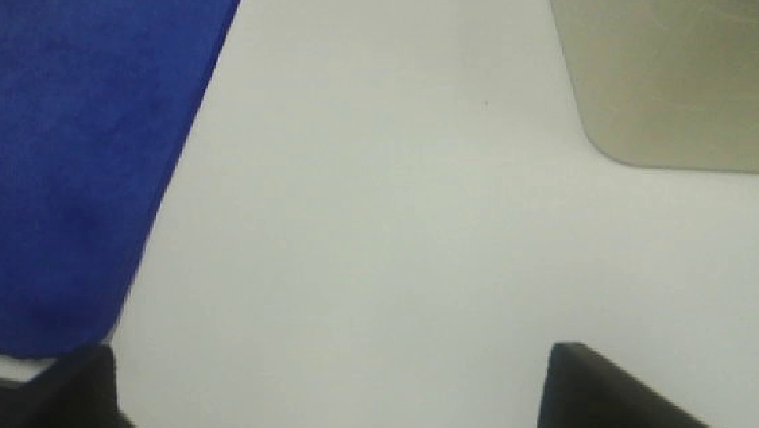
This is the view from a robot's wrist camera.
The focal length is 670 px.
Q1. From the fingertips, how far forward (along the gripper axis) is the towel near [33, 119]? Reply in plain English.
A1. Looking down the gripper's axis, the fingertips are behind the towel near [33, 119] by 323 millimetres.

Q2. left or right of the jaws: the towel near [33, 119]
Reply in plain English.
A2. Measured against the claw, the towel near [33, 119] lies left.

